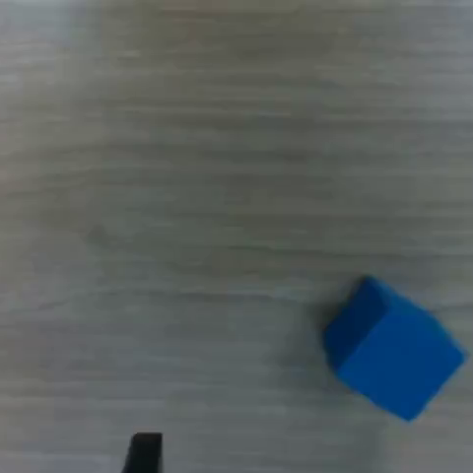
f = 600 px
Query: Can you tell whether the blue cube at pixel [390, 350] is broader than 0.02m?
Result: Yep
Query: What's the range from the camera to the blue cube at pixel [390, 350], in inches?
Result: 6.2in
